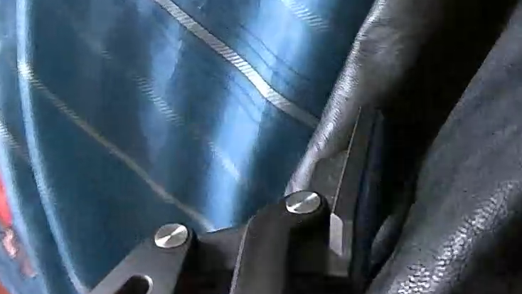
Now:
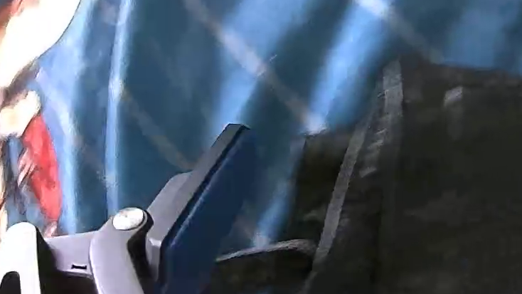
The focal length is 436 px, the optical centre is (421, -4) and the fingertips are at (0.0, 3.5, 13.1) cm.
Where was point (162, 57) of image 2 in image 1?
[71, 19]
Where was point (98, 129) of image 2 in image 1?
[19, 118]
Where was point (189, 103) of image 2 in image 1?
[111, 73]
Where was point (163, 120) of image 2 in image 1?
[82, 98]
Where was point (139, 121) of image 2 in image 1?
[55, 103]
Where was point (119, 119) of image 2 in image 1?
[33, 104]
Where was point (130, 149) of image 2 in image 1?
[49, 138]
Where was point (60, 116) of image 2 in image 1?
out of view
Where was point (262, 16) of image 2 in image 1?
out of view
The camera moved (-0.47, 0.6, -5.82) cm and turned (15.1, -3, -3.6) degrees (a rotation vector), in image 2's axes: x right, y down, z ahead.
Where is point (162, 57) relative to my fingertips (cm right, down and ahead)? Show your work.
Same point in image 1: (71, 19)
Lens distortion: too large to triangulate
Depth ≈ 19.9 cm
Right of the camera ≈ -13.7 cm
Down from the camera ≈ 3.2 cm
From the fingertips = (right, down, depth) - fingertips = (-13.7, 3.2, 19.9) - (0.0, 3.5, 13.1) = (-13.7, -0.3, 6.8) cm
Between the fingers? no
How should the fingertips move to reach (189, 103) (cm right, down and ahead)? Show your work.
Same point in image 1: (111, 73)
Lens distortion: too large to triangulate
Depth ≈ 19.6 cm
Right of the camera ≈ -11.9 cm
Down from the camera ≈ 5.5 cm
From the fingertips = (right, down, depth) - fingertips = (-11.9, 5.5, 19.6) - (0.0, 3.5, 13.1) = (-11.9, 2.0, 6.5) cm
Between the fingers? no
